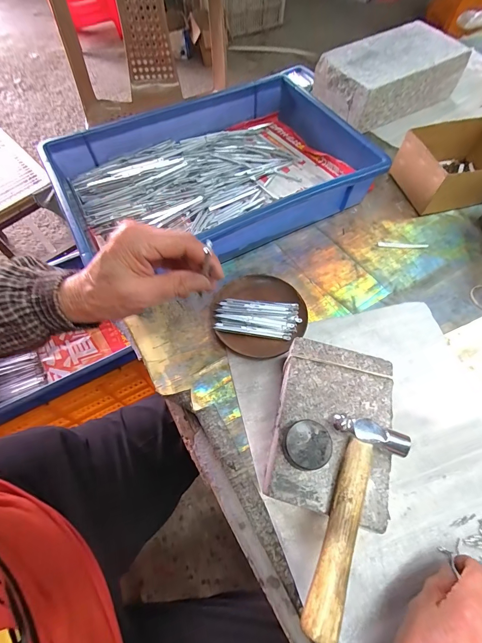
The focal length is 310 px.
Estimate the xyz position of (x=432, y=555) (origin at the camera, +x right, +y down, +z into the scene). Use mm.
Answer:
(176, 215, 287)

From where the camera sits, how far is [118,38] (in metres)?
1.543

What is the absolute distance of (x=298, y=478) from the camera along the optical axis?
261 millimetres

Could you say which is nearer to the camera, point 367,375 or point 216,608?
point 367,375

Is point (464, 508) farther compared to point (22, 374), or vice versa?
point (22, 374)

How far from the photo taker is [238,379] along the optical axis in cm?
36.0

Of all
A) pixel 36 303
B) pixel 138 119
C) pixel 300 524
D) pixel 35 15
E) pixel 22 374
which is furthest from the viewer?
pixel 35 15

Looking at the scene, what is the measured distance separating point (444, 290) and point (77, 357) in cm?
67.9

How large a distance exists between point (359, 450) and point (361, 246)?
1.005 feet

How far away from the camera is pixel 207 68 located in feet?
5.152

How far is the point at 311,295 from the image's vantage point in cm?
41.8

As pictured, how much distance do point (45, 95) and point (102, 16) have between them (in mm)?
518

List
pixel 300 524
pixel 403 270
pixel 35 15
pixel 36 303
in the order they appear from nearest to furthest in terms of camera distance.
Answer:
pixel 36 303, pixel 300 524, pixel 403 270, pixel 35 15

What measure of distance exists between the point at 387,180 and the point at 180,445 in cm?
52.7

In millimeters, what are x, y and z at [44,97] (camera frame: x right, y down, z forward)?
(-1054, -1196, 1671)

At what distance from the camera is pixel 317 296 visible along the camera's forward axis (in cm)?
41.7

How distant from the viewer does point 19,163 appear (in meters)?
0.880

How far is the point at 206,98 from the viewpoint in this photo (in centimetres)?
50.0

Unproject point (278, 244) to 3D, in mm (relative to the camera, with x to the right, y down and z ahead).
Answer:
(55, -113, 458)

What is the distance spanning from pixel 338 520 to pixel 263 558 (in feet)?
0.327

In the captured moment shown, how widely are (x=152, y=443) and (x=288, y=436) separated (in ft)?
0.757

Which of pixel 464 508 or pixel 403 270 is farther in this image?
pixel 403 270

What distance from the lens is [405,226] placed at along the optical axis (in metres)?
0.470
